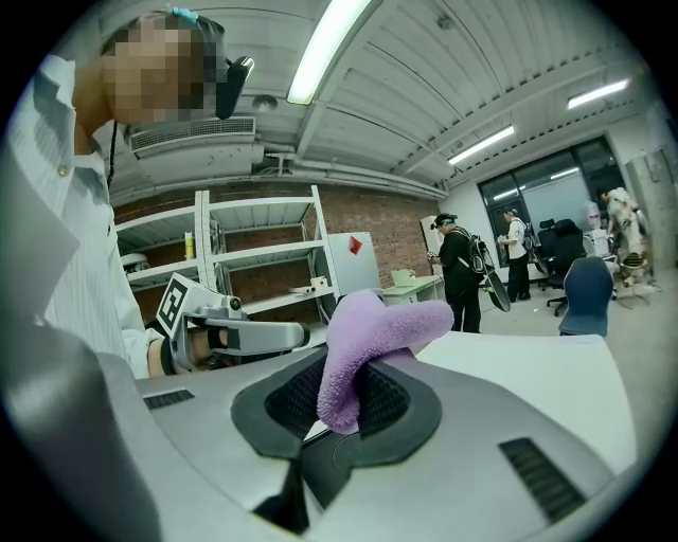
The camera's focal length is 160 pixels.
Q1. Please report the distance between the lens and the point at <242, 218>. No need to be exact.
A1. About 5 feet.

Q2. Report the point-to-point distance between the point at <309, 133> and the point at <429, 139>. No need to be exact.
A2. About 7 feet.

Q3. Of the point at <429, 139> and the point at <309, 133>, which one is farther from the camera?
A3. The point at <429, 139>.

